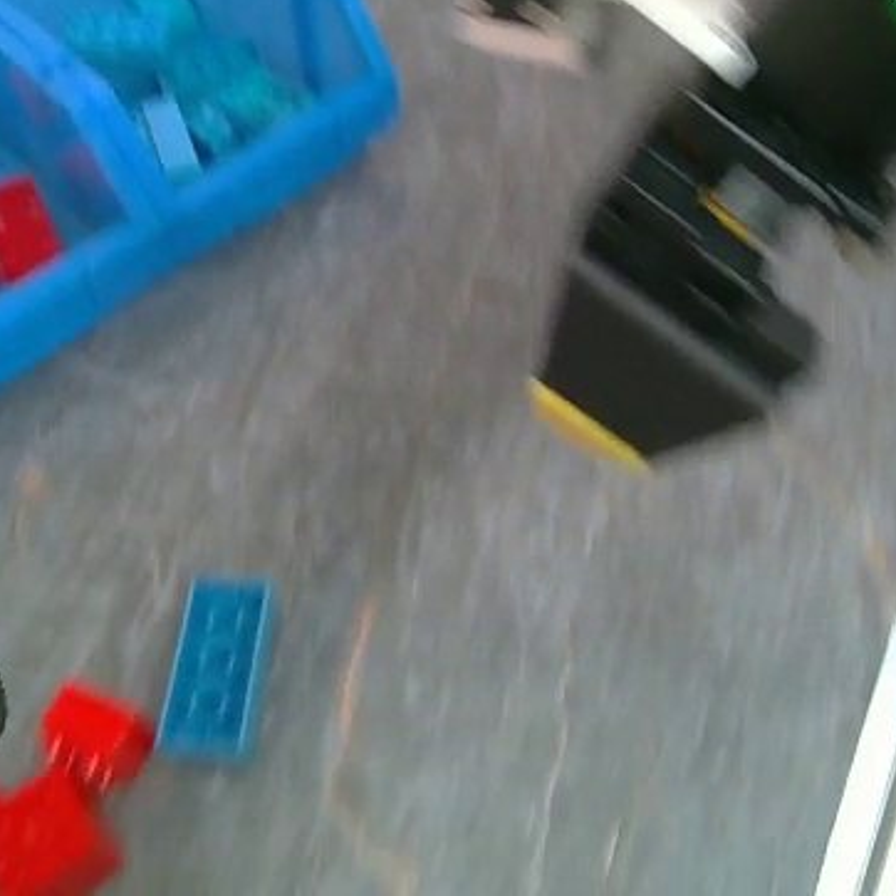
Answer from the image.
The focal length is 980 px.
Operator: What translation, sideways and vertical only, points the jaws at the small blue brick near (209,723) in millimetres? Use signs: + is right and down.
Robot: -94, 218
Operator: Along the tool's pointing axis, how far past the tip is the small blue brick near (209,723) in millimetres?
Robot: 179
